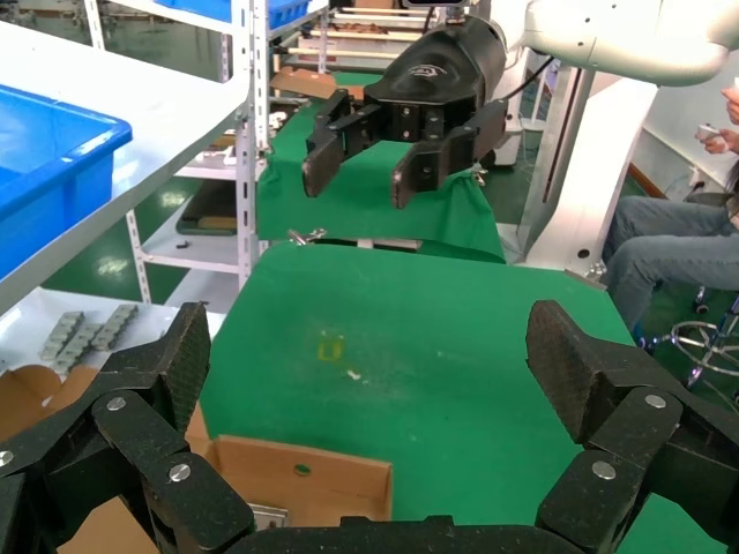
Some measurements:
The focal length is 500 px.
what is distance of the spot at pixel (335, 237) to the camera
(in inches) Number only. 58.1
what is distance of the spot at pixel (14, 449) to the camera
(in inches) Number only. 3.5
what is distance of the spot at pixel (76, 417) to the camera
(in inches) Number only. 3.9
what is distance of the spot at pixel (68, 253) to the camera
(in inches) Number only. 14.1
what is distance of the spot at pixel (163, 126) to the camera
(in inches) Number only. 22.4
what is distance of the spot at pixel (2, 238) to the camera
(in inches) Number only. 11.5
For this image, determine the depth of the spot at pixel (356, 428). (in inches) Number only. 23.1
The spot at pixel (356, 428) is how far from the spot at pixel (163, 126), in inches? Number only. 16.5
